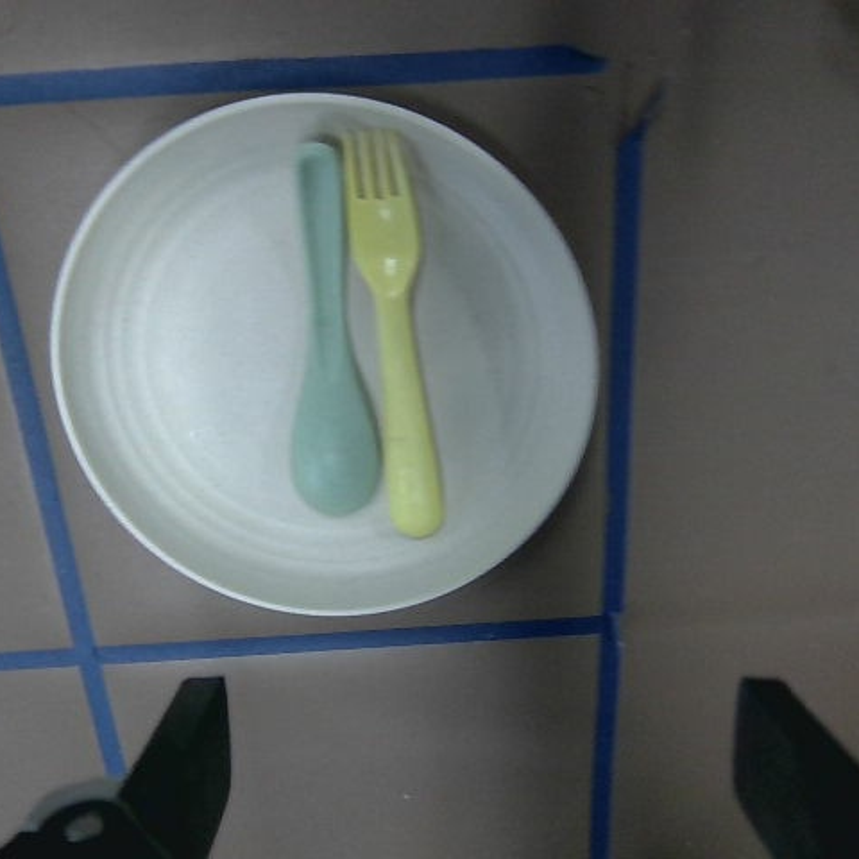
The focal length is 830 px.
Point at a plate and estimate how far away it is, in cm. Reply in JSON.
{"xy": [181, 312], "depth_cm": 31.5}
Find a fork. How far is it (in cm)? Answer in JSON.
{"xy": [383, 231], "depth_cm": 29.1}
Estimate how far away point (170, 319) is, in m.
0.316
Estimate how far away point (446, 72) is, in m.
0.289
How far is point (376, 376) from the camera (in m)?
0.328
